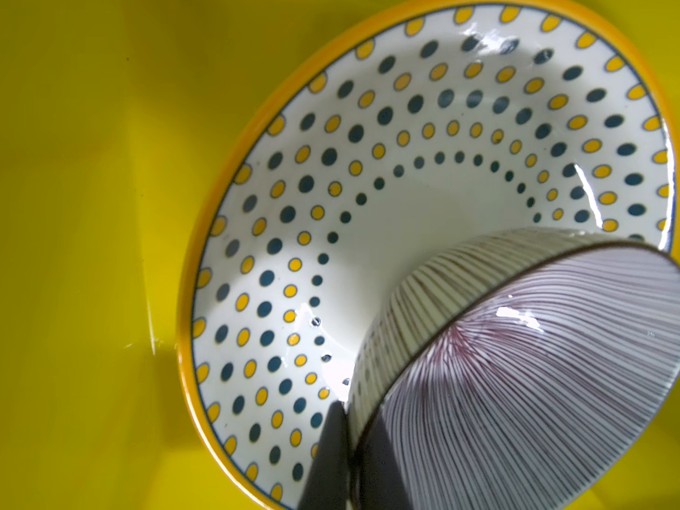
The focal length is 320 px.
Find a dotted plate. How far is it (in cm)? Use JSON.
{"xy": [474, 117], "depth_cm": 12.3}
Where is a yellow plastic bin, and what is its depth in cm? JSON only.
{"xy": [60, 177], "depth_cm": 8.8}
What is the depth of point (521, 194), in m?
0.142
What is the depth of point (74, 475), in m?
0.099
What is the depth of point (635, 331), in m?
0.108
